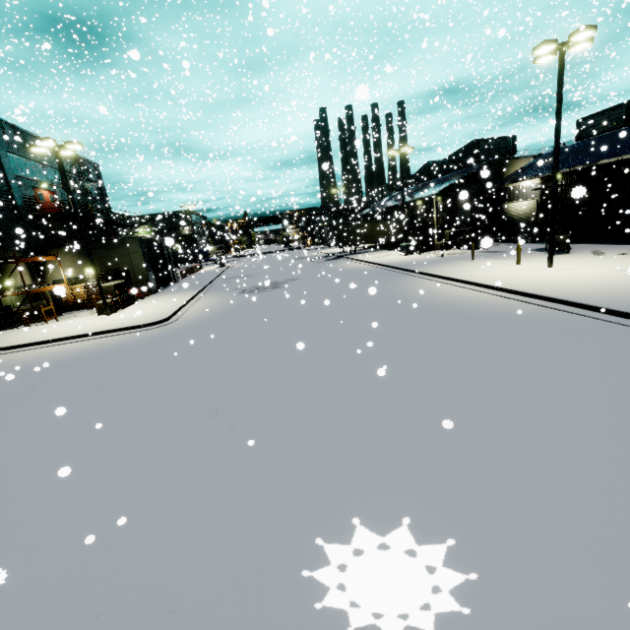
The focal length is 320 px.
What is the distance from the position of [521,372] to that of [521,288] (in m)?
7.26

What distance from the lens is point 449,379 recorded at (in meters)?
7.11

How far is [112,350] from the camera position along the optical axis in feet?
42.6

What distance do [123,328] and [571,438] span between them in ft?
57.6

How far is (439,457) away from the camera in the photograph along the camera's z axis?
484cm

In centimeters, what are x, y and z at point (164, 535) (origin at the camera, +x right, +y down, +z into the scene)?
(-198, 291, 415)

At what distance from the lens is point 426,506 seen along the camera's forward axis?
13.3ft

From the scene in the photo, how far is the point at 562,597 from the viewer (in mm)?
2939

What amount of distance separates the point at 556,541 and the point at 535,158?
39194 mm

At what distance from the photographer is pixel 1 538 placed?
14.6 feet

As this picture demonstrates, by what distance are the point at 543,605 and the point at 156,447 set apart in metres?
6.10

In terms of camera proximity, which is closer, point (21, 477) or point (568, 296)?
point (21, 477)

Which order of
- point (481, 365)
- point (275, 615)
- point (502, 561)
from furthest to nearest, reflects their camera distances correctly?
point (481, 365) > point (502, 561) > point (275, 615)

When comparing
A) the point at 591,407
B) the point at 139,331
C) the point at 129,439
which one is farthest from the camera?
the point at 139,331

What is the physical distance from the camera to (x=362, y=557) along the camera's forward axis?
1.32ft

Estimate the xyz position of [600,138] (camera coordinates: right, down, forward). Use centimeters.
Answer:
(2367, -1463, 2608)

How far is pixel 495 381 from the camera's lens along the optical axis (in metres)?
6.77

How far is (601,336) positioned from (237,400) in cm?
949

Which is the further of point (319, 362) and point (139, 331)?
point (139, 331)

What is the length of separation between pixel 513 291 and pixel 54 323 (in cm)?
2548

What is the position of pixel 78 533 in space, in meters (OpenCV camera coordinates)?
(-3.29, 3.03, 4.37)

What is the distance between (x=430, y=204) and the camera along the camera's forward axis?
43219mm

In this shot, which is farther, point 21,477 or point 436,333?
point 436,333
